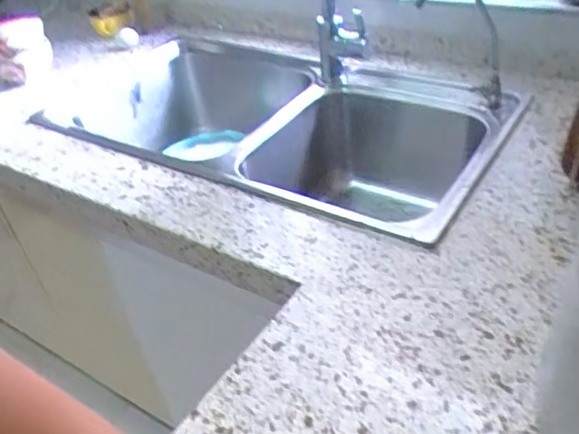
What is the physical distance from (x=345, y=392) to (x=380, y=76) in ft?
2.033

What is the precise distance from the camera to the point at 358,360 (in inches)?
20.12

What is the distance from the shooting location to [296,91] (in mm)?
1016

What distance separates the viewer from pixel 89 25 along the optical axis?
3.988 feet

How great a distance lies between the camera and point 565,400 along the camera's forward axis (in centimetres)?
43.8

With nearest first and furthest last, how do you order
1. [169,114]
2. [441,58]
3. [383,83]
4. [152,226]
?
[152,226], [441,58], [383,83], [169,114]

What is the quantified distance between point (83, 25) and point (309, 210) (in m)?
0.826

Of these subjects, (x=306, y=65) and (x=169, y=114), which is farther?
(x=169, y=114)

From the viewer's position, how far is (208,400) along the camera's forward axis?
0.494 metres

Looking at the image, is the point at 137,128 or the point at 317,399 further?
the point at 137,128

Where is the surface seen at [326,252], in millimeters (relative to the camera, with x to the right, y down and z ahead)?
(42, 40, 629)

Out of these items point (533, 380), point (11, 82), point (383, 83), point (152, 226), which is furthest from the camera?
point (11, 82)

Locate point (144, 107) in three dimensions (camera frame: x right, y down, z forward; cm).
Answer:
(-28.8, -21.6, 111.1)

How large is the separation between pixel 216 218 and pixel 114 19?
692 millimetres

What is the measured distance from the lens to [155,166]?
803 mm

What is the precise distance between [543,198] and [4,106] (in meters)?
0.907

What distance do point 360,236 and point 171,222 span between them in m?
0.234

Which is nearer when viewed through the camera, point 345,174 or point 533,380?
point 533,380

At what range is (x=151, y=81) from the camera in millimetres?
1105

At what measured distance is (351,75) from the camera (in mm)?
999

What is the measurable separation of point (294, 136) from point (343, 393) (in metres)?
0.480

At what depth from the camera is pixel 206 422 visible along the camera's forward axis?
47.7 centimetres

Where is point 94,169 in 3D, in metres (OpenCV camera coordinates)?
(-0.284, -0.069, 0.817)
